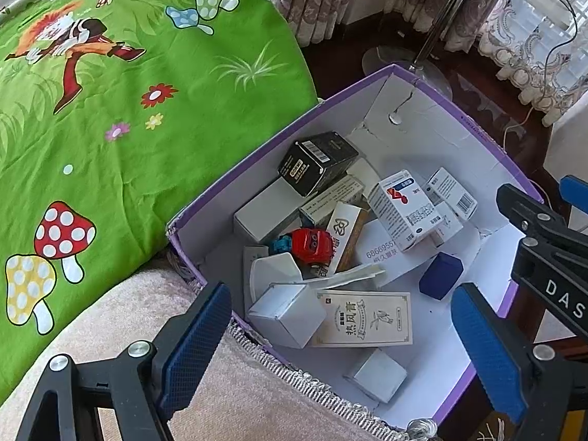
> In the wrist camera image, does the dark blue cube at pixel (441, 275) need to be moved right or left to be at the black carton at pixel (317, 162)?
left
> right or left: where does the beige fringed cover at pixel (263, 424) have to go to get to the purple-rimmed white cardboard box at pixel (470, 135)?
right
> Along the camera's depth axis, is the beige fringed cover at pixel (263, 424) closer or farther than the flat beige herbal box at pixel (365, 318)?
closer
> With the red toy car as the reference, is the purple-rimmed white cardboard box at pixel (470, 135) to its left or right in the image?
right
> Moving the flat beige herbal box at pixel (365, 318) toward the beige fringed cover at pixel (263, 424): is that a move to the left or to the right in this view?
left
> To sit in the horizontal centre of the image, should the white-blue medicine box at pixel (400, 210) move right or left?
left
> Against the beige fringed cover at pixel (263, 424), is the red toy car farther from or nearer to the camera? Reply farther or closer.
farther
